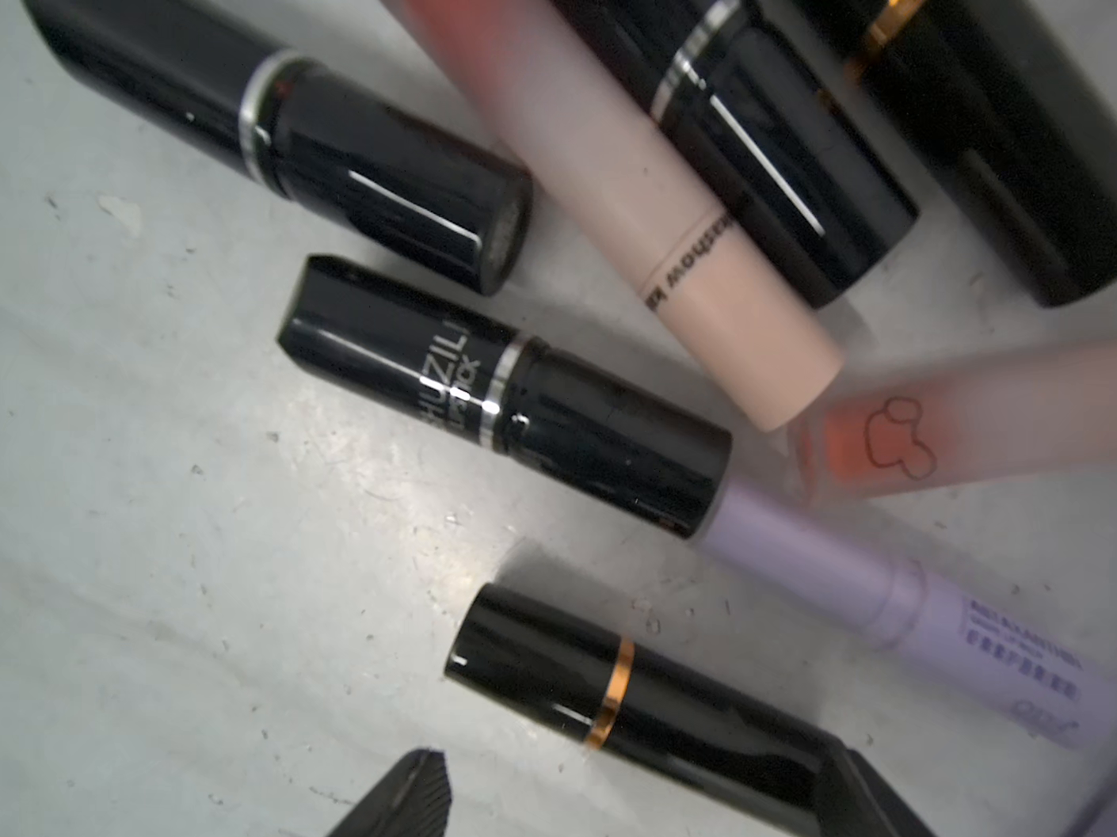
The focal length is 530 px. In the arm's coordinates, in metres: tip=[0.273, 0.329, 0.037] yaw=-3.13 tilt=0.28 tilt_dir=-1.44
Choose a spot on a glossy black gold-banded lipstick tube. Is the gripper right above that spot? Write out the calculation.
Glossy black gold-banded lipstick tube: at (600, 673)
Spot straight below the gripper: (635, 763)
Gap right in the picture ≈ -0.007 m
Gap up in the picture ≈ 0.016 m
Picture right, in the arm's axes = (cos(yaw), sin(yaw)) = (cos(-3.13), sin(-3.13)) = (-1.000, -0.012)
Picture up, in the arm's axes = (-sin(yaw), cos(yaw)) = (0.012, -1.000)
Move = gap right × picture right + gap up × picture up = -0.007 × (-1.000, -0.012) + 0.016 × (0.012, -1.000) = (0.007, -0.016) m
Target = tip + move = (0.273, 0.329) + (0.007, -0.016) = (0.280, 0.313) m
Distance to move = √(0.007² + (-0.016)²) = 0.017 m
Lined up (within 0.02 m)? 0.017 < 0.02, so yes
